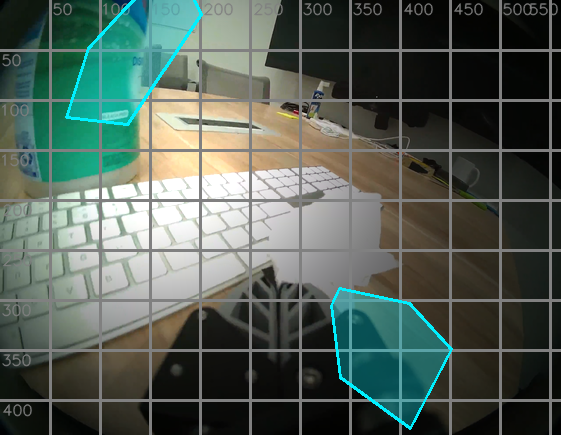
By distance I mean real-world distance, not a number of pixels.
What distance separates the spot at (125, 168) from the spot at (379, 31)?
around 112.9 cm
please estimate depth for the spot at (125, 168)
around 15.8 cm
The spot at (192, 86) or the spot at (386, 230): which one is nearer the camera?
the spot at (386, 230)
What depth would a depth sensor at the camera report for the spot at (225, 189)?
around 18.8 cm
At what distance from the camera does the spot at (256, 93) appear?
around 115.7 cm
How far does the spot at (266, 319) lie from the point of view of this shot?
around 8.2 cm
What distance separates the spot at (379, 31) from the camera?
around 77.6 cm
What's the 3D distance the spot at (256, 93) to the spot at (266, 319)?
around 130.8 cm
